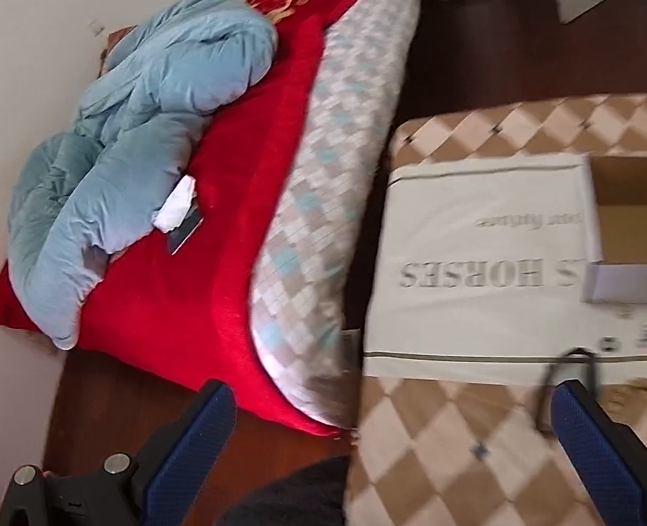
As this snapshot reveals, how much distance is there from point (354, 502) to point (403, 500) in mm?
46

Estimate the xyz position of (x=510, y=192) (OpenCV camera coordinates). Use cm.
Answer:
(20.7, -8.1, 38.8)

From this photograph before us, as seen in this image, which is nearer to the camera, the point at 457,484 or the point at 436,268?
the point at 457,484

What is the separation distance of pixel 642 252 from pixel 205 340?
1.684ft

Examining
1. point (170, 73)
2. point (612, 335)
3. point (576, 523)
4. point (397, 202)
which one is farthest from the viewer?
point (170, 73)

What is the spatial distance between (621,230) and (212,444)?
1.292 feet

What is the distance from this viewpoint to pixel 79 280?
585mm

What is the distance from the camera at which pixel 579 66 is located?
1024 millimetres

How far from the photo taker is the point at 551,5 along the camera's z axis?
1.307 metres

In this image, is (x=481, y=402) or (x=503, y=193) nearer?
(x=481, y=402)

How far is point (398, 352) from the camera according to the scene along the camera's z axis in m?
0.358

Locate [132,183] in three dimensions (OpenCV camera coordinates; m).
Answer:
(-0.326, -0.131, 0.579)

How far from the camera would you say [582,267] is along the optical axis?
0.305 metres

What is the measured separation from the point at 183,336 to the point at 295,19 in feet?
3.079

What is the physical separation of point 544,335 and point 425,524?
0.198m

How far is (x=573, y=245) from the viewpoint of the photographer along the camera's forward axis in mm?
320

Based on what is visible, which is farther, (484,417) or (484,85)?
(484,85)

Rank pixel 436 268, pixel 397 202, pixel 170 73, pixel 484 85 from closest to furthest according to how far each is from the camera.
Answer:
pixel 436 268
pixel 397 202
pixel 170 73
pixel 484 85

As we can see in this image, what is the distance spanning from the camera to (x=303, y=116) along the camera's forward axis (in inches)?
23.82

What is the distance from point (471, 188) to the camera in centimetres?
41.6

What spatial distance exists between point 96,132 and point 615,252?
1208mm

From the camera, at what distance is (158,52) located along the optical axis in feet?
2.470

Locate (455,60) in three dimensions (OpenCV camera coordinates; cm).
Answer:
(50.3, -83.2, 133.6)
